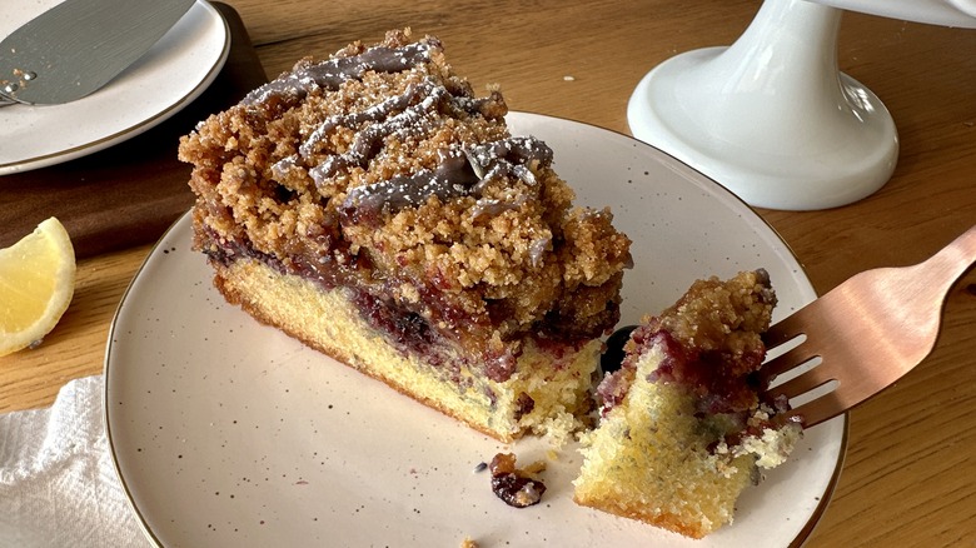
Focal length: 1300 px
Estimate depth: the yellow cake layer at (412, 370). Roughly is fine. 30 cm
